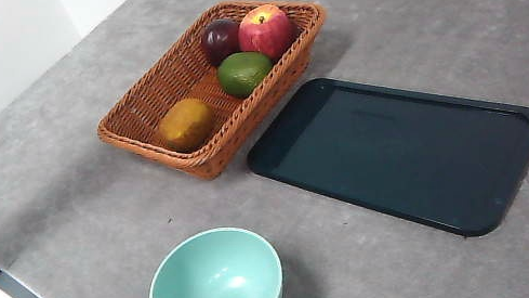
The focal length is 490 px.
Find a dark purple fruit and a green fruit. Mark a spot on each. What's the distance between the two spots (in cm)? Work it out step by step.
Dark purple fruit: pixel (223, 38), depth ~ 65.0 cm
Green fruit: pixel (245, 73), depth ~ 59.7 cm
Difference across the image ~ 6.6 cm
Depth difference = 65.0 - 59.7 = 5.3 cm
Distance = sqrt(difference across the image**2 + depth difference**2) = sqrt(6.6**2 + 5.3**2) = 8.5 cm
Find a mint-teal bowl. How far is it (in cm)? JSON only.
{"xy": [216, 281], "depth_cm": 46.9}
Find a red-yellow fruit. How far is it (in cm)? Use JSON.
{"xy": [267, 29], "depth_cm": 60.8}
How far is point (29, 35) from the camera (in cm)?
150.5
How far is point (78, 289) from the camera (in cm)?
54.4
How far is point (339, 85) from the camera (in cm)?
60.0
